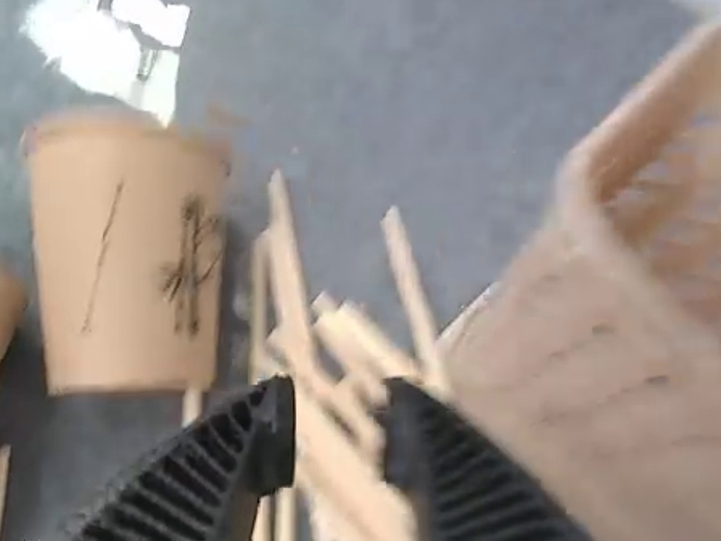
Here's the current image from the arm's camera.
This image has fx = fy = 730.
Depth-wise, which is further back, pixel [589, 253] or pixel [160, 45]?

pixel [160, 45]

Could you estimate how much farther pixel [589, 105] is from the camera than pixel [171, 218] (cm)? A rough figure will do.

9

So how far away from us is pixel [131, 145] in this picture (cm)? A rough figure will do.

24

is pixel [470, 345] behind pixel [140, 87] depth-wise

nope

Q: distance between pixel [131, 145] and pixel [160, 45] (cm)? A rough figure will do.

10

Calculate the distance from pixel [589, 105] to pixel [140, 87]. I need it in cm. A rough figure will do.

20

Kindly provide the distance between pixel [171, 218] and pixel [589, 253]. I need it in cm. A rough figure will do.

15

